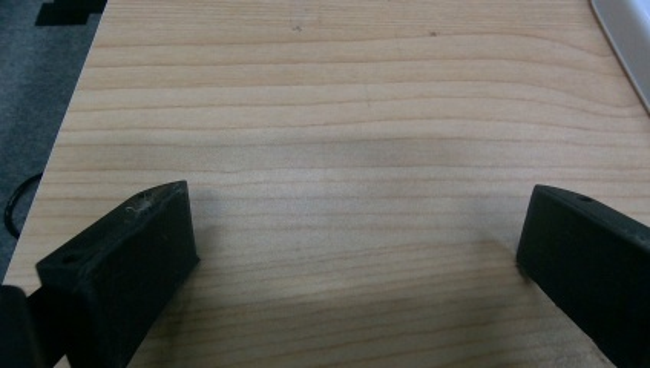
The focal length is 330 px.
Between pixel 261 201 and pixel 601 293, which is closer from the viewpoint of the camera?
pixel 601 293

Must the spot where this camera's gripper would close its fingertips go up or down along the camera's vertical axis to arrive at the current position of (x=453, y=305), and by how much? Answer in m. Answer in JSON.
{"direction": "down", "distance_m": 0.026}

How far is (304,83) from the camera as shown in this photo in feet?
0.40

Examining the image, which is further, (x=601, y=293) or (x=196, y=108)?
(x=196, y=108)

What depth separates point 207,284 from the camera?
0.304ft

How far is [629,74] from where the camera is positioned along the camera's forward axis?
0.12 metres

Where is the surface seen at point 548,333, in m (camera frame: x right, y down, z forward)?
(0.059, 0.040, 0.088)

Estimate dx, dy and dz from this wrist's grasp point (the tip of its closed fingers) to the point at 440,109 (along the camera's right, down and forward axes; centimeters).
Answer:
(3.1, -3.4, 0.4)

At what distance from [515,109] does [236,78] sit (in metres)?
0.10

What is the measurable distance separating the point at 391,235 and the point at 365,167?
23mm

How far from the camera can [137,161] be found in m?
0.11

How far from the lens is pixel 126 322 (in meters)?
0.06

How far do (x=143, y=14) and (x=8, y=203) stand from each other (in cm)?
88.7

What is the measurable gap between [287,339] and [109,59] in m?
0.12

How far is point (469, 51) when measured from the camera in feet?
0.42

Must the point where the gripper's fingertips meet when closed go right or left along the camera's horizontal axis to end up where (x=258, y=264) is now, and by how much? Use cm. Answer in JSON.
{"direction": "left", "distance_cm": 2.9}

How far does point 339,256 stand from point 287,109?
0.06 m

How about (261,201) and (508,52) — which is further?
(508,52)

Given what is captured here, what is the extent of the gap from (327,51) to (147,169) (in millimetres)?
78

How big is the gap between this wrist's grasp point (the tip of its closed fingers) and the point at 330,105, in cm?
3.7

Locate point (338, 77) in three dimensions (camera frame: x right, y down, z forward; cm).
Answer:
(0.5, -4.0, 12.4)

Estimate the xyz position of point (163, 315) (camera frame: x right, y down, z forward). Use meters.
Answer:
(-0.044, 0.035, 0.089)

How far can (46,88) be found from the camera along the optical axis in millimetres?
879

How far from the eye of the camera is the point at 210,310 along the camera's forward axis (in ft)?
0.29

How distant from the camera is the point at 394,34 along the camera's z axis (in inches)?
5.25

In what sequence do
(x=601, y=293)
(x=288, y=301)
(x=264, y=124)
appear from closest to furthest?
(x=601, y=293) → (x=288, y=301) → (x=264, y=124)

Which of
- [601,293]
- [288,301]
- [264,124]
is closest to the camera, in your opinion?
[601,293]
